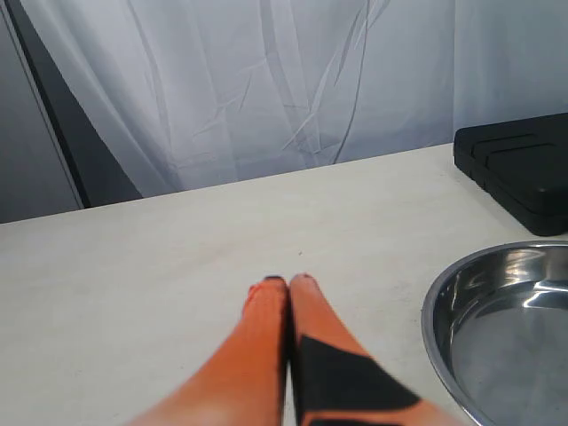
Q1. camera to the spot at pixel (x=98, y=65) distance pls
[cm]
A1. 68.1 centimetres.

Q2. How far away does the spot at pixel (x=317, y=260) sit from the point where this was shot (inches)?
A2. 19.9 inches.

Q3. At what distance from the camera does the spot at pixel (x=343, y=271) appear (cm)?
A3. 48.1 centimetres.

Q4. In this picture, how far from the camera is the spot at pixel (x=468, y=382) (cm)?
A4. 34.3 centimetres.

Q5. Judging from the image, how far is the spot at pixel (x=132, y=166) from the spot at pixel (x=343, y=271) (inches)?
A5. 18.7 inches.

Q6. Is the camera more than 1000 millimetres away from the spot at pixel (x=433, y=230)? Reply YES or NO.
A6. NO.

